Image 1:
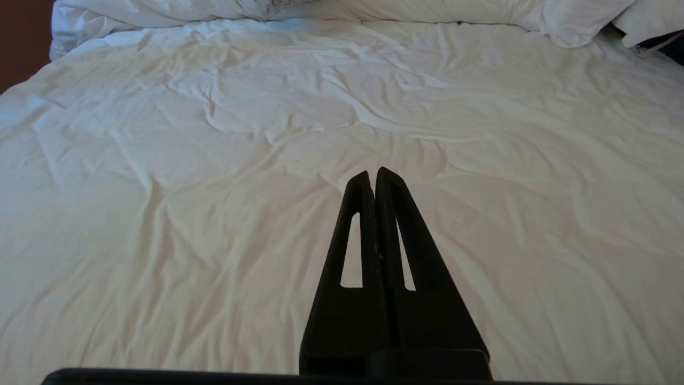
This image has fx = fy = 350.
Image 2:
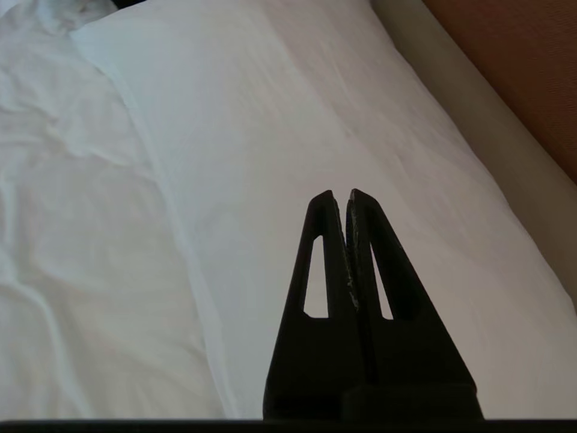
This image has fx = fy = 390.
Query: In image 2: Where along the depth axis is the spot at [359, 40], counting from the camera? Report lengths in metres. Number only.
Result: 0.462
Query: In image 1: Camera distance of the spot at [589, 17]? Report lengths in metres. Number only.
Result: 0.873
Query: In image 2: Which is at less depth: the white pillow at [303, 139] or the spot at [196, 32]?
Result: white pillow at [303, 139]
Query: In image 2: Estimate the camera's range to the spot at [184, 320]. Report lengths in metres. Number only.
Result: 0.463
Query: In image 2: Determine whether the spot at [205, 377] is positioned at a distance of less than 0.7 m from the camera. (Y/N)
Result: Y
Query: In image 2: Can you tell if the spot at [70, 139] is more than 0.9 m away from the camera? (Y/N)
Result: N
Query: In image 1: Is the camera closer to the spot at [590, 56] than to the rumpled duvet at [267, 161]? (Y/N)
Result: N
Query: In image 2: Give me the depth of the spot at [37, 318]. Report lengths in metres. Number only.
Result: 0.448
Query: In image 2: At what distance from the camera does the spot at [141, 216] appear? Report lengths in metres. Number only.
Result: 0.519
